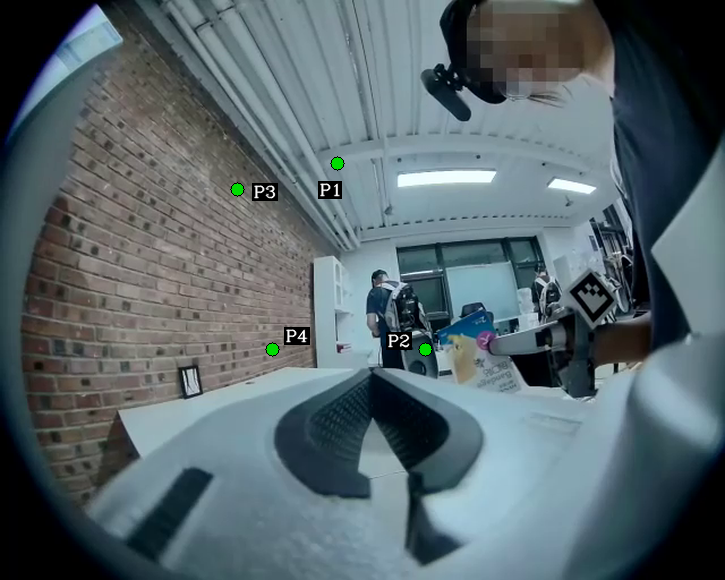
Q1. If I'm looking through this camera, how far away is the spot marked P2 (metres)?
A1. 1.29 metres.

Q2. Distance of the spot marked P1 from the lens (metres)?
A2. 1.60 metres.

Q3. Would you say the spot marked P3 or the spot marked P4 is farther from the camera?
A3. The spot marked P4.

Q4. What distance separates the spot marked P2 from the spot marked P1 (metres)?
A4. 2.03 metres.

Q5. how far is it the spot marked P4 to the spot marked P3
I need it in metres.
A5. 1.26 metres.

